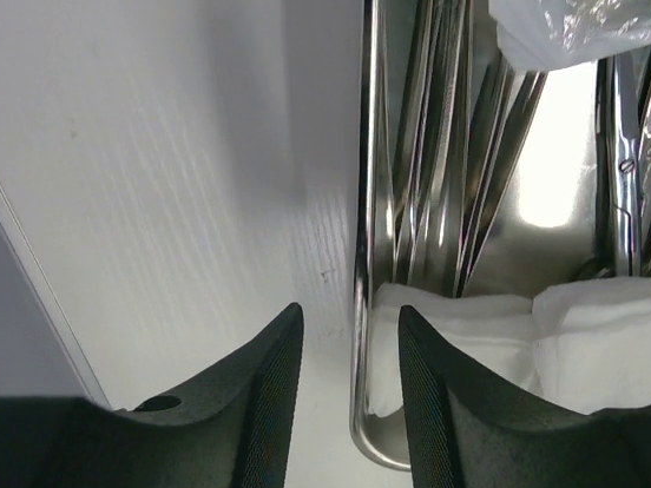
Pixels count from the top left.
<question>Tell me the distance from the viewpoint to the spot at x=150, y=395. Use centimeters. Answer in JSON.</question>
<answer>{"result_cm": 23.5}</answer>
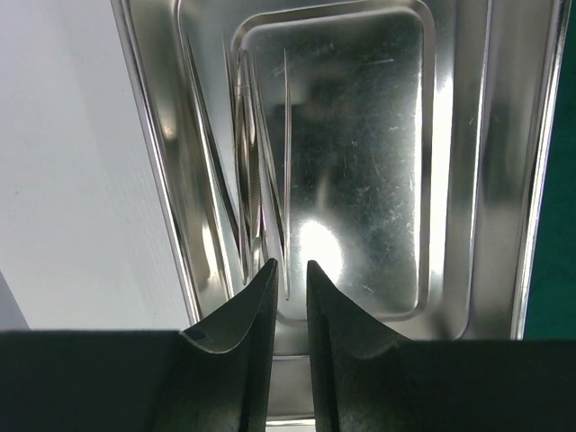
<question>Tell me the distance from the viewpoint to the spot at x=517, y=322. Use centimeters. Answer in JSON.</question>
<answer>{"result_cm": 16.1}</answer>
